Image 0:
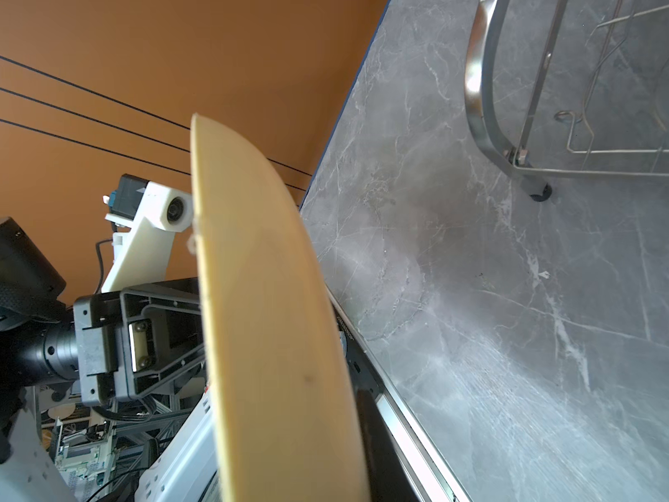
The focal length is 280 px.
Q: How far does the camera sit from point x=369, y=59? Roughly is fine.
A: Roughly 47 cm.
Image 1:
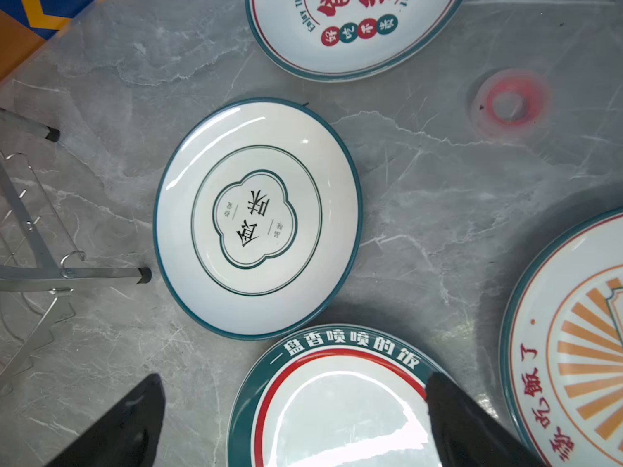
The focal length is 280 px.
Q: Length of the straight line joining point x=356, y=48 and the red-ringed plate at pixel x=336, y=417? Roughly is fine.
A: The distance is about 30 cm.
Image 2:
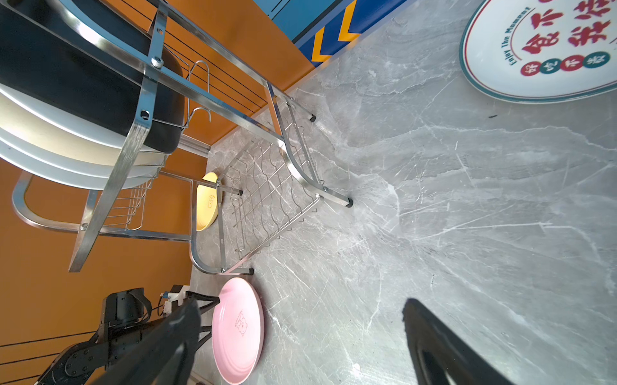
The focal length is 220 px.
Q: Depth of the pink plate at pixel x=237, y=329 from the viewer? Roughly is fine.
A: Roughly 53 cm.
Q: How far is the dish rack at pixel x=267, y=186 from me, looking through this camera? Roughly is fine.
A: Somewhere near 59 cm.
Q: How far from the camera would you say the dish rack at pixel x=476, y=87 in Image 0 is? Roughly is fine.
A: Its depth is about 16 cm.
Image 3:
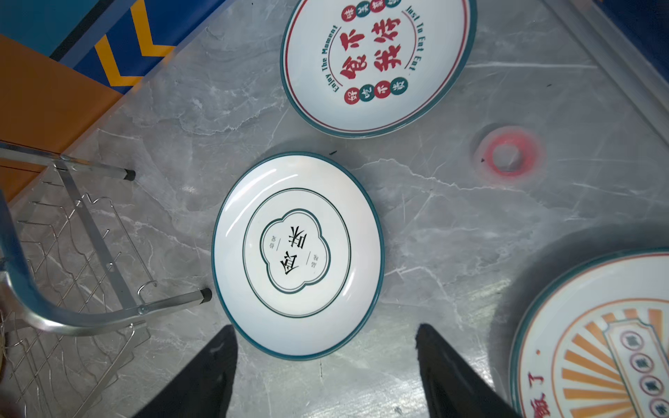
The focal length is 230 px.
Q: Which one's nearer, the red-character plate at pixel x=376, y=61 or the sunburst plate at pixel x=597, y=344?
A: Looks like the sunburst plate.
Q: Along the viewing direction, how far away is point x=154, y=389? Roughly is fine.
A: It's roughly 32 cm from the lens.
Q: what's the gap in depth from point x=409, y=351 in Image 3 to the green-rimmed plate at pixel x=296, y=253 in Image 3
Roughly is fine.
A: Approximately 4 cm.
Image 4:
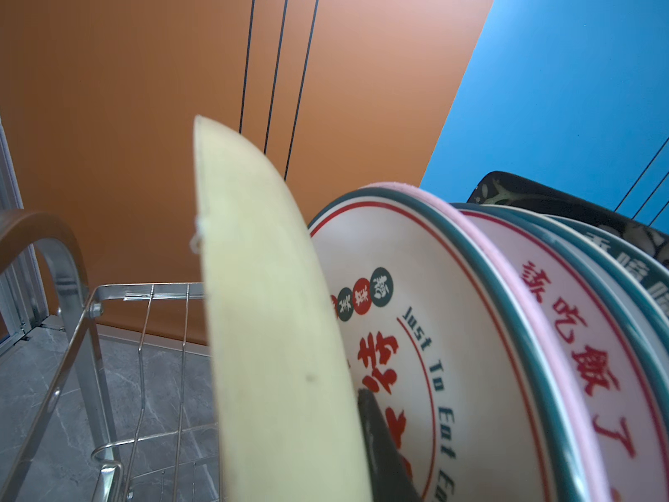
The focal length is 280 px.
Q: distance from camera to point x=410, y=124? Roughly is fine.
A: 39 cm or so.
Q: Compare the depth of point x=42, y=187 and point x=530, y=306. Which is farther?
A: Point x=42, y=187 is the more distant one.
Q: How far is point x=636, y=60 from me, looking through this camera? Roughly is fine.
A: Roughly 36 cm.
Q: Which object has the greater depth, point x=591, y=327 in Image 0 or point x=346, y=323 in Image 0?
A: It's point x=346, y=323 in Image 0.
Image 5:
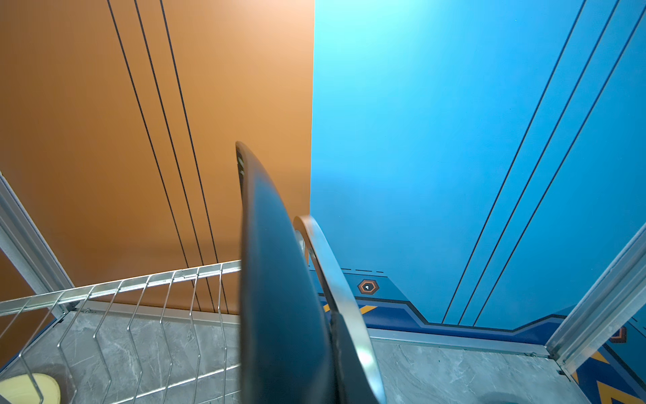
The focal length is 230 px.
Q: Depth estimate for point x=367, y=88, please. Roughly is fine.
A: The depth is 33 cm.
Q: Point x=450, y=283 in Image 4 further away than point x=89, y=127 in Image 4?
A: No
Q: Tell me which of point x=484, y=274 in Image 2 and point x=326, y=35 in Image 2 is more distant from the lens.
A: point x=326, y=35 in Image 2
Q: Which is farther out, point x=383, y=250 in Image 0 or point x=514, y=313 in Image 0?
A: Point x=383, y=250 in Image 0 is deeper.
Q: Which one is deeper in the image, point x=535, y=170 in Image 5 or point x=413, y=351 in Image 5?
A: My answer is point x=413, y=351 in Image 5.
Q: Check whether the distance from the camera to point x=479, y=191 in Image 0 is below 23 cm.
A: No
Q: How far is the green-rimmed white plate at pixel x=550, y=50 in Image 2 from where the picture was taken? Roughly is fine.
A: The green-rimmed white plate at pixel x=550, y=50 in Image 2 sits about 26 cm away.
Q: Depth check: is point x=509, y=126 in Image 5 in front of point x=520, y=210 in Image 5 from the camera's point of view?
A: Yes
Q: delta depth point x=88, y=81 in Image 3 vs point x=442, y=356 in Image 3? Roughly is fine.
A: Roughly 32 cm.
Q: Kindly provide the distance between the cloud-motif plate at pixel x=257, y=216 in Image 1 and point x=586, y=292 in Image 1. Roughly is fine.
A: About 25 cm.
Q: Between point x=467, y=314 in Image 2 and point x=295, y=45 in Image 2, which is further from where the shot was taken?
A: Looks like point x=295, y=45 in Image 2.
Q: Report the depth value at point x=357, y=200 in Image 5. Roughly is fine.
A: Estimated at 41 cm.
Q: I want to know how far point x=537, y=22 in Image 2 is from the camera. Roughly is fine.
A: The camera is 28 cm from point x=537, y=22 in Image 2.
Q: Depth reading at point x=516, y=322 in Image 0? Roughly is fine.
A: That's 26 cm.
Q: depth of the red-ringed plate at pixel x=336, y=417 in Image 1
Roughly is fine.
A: Roughly 24 cm from the viewpoint.
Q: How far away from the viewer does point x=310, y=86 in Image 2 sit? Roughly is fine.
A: Maybe 57 cm.
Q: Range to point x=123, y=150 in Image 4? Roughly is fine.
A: I'd say 41 cm.
